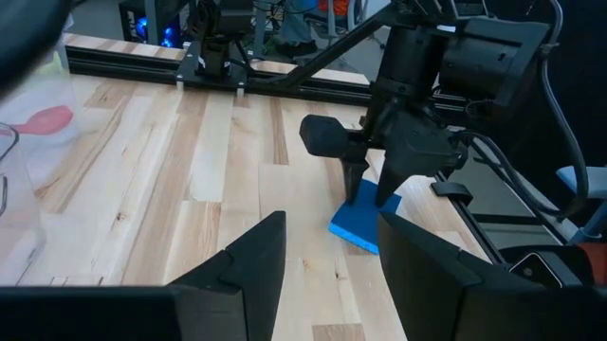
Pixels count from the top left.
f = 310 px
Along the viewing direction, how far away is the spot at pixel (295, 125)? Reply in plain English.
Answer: Roughly 526 mm.
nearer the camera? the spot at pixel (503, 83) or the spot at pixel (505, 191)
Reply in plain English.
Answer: The spot at pixel (503, 83) is nearer.
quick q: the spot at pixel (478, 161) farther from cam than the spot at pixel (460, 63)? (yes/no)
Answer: Yes.
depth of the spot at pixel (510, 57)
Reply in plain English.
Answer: Somewhere near 226 mm.
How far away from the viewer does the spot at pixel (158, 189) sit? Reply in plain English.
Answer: Maybe 356 mm.
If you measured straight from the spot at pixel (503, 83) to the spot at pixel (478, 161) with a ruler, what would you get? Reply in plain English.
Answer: Around 2328 mm, point to point.
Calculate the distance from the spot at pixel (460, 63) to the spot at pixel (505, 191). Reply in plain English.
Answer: Close to 2157 mm.
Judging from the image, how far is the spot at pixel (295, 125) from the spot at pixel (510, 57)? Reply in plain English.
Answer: I'd say 345 mm.
